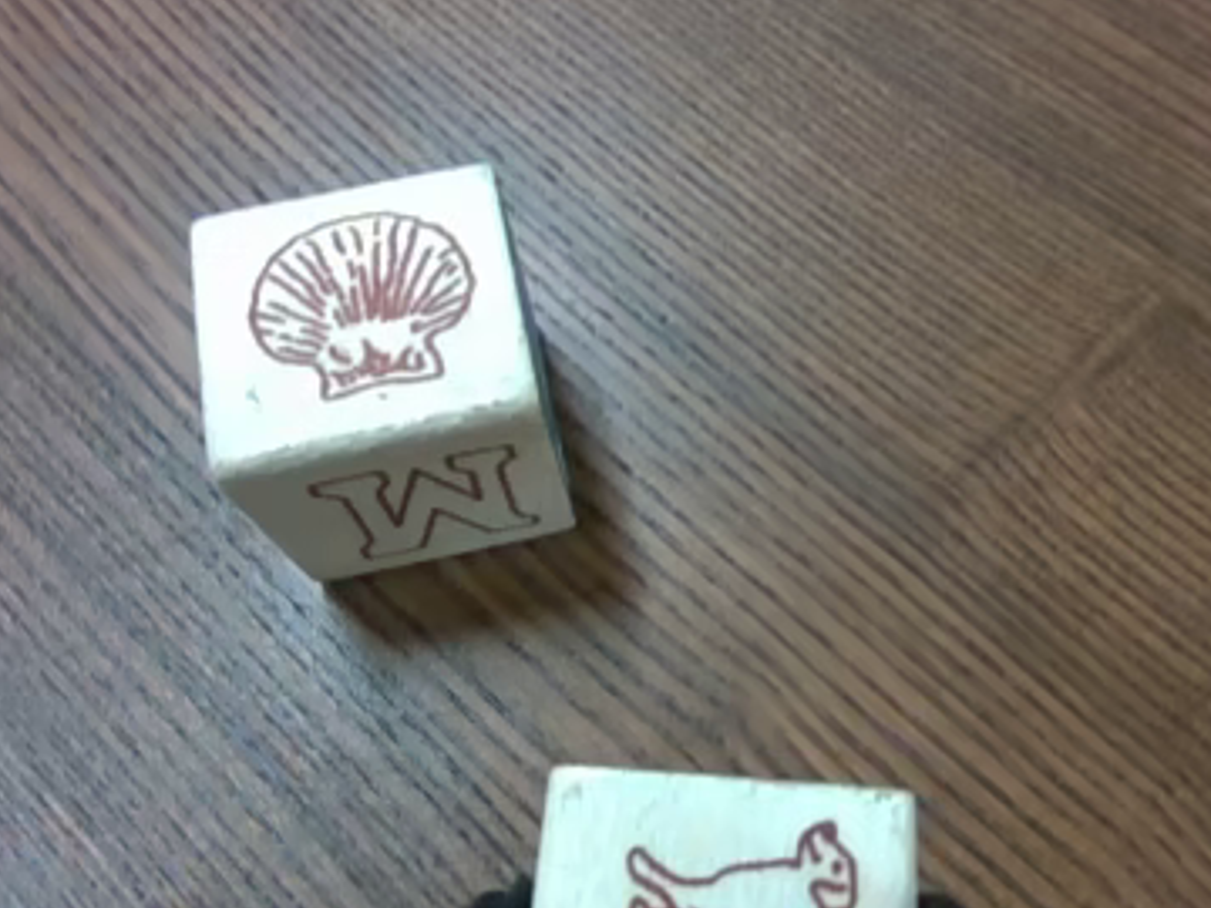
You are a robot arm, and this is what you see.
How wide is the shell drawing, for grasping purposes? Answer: roughly 2.1 cm
